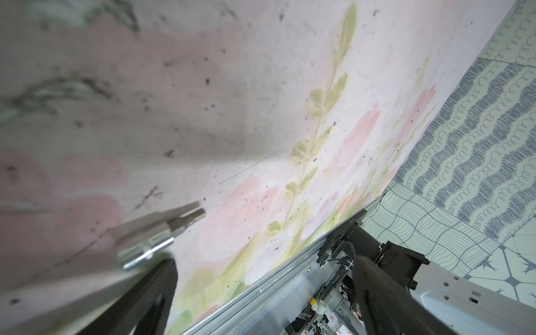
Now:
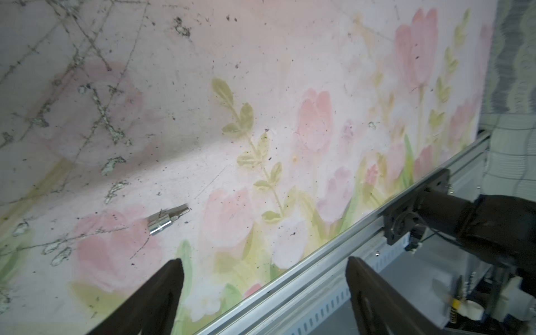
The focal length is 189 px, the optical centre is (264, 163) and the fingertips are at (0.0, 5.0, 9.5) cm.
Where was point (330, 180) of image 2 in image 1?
[326, 200]
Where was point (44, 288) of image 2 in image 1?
out of view
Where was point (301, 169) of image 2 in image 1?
[321, 183]
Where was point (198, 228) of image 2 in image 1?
[197, 232]
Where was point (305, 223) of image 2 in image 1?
[290, 238]
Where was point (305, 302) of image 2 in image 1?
[241, 319]
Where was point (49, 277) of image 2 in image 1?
out of view
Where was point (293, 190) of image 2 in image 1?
[304, 203]
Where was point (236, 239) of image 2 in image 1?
[228, 252]
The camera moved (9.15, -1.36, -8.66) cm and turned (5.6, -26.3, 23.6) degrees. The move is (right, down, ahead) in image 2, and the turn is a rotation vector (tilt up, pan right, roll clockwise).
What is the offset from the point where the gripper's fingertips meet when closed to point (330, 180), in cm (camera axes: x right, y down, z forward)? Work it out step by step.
Same point in image 1: (326, 200)
Lens distortion: small
With the camera's turn undone = (326, 200) rotated by (-5.6, 26.3, -23.6) degrees = (470, 175)
Parallax in x = 470 - 330 = 140 px
Pixels from centre = 470 - 264 = 206 px
Depth = (focal length × move right - pixels from centre × move ahead) / parallax = (189 × 9.15 - 206 × (-8.66)) / 140 = (1729.35 - (-1783.96)) / 140 = 3513.31 / 140 = 25.1 cm
Right of the camera = (x - centre x) × depth / focal length = (330 - 264) × 25.1 / 189 = 8.8 cm
Down from the camera = (y - centre y) × depth / focal length = (180 - 163) × 25.1 / 189 = 2.3 cm
Offset = (right, down, depth) - fingertips = (8.8, 2.3, 25.1) - (0.0, 5.0, 9.5) = (8.8, -2.7, 15.6) cm
Would closing now pinch that exact spot? no
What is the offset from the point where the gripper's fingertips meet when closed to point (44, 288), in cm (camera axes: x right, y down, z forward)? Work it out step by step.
Same point in image 1: out of view, so can't triangulate
Depth by eye ≈ 13.9 cm
Right of the camera ≈ -16.3 cm
Down from the camera ≈ 8.7 cm
Offset = (right, down, depth) - fingertips = (-16.3, 8.7, 13.9) - (0.0, 5.0, 9.5) = (-16.3, 3.7, 4.4) cm
Would closing now pinch that exact spot? no
